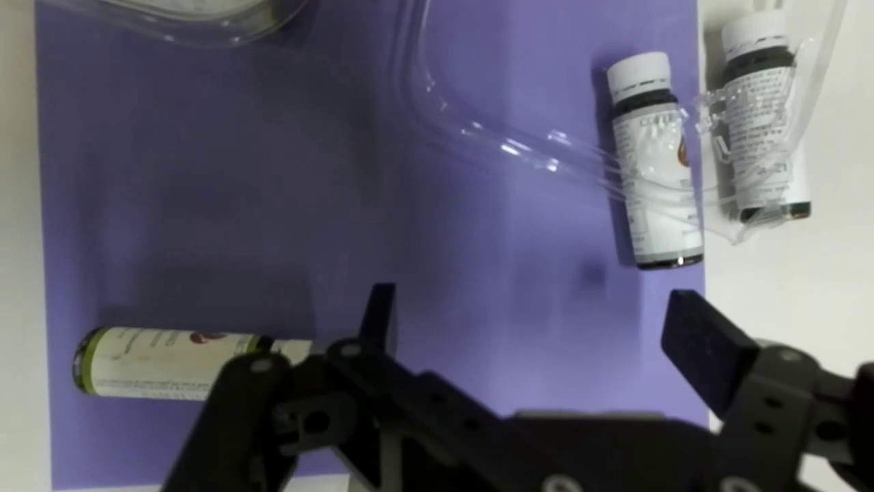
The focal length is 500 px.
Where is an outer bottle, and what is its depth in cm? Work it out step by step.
Position in the image: (134, 363)
Edges: (170, 398), (173, 330)
Size in the image = √((173 − 170)² + (398 − 330)²) = 68 px
Physical size ≈ 2.3 cm
Depth = focal length × physical size ÷ size in the image = 500 × 2.3 ÷ 68 = 16.9 cm
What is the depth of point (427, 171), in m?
0.200
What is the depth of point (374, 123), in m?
0.199
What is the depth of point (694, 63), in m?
0.206
